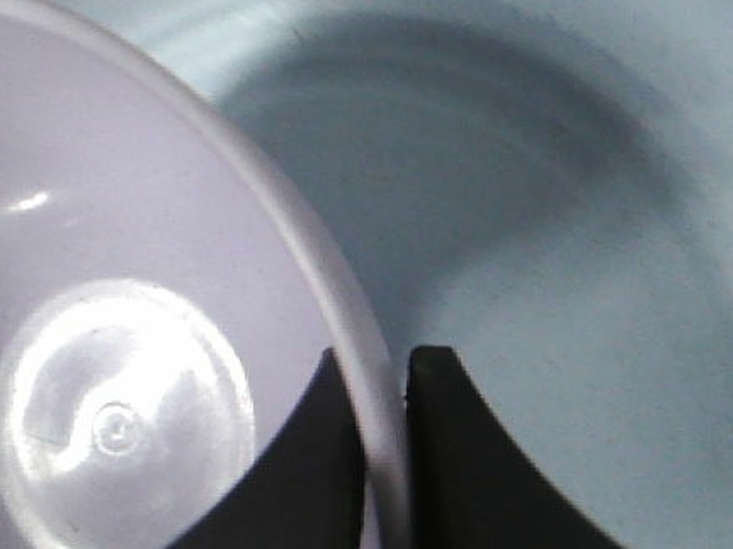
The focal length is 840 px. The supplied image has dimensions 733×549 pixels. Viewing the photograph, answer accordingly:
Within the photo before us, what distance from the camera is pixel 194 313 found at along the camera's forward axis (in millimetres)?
150

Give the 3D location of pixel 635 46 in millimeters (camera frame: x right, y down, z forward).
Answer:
(42, -36, 129)

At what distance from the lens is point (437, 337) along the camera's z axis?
14.9 cm

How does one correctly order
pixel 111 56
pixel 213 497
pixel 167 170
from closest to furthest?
pixel 111 56 → pixel 167 170 → pixel 213 497

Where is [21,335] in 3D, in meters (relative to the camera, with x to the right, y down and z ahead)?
(-0.063, 0.011, 0.159)

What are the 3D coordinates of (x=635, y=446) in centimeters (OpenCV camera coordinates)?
(4.3, 2.8, 13.8)

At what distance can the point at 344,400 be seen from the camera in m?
0.099

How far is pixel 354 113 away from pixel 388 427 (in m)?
0.077

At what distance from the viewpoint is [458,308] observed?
0.486 feet

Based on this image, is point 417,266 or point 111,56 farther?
point 417,266

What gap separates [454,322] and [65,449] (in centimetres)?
7.5

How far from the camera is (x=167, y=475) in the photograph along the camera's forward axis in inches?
6.08

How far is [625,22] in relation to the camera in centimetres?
12.9

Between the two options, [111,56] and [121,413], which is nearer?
[111,56]

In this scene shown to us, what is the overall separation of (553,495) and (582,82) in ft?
0.258

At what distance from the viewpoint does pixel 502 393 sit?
0.478ft

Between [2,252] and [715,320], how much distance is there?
0.121 metres

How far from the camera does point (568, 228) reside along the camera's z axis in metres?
0.142

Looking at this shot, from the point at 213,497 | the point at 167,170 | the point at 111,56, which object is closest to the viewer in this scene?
the point at 111,56

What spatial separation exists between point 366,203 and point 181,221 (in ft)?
0.112

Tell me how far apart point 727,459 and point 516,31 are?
0.077 metres

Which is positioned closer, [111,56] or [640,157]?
[111,56]

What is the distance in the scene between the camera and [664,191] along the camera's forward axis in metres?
0.135
